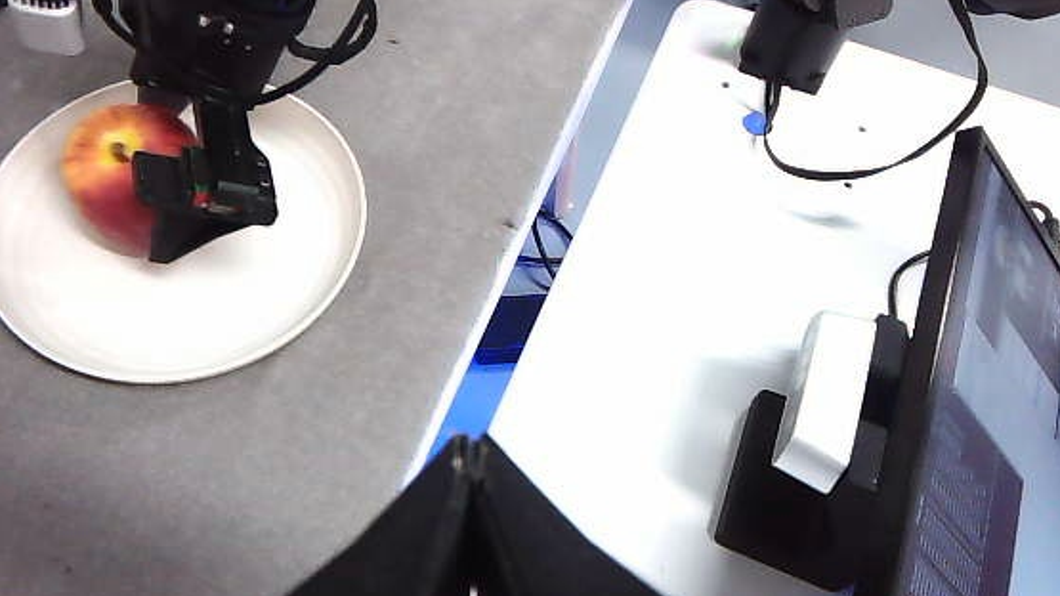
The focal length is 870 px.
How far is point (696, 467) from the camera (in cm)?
45.0
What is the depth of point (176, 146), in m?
0.441
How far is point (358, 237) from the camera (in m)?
0.471
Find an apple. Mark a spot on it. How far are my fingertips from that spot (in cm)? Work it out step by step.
Where the fingertips would meet: pixel (469, 462), depth: about 13.3 cm
Apple: pixel (102, 144), depth: about 43.7 cm
Ahead = object depth - fingertip depth = 43.7 - 13.3 = 30.4 cm
Right of the fingertips: about -18.5 cm
Down from the fingertips: about -9.9 cm
Straight-line distance = sqrt(ahead^2 + right^2 + down^2) = sqrt(30.4^2 + (-18.5)^2 + (-9.9)^2) = 36.9 cm
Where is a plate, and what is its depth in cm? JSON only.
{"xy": [115, 316], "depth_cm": 45.7}
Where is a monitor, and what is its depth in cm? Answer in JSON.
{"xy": [967, 549], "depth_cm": 33.3}
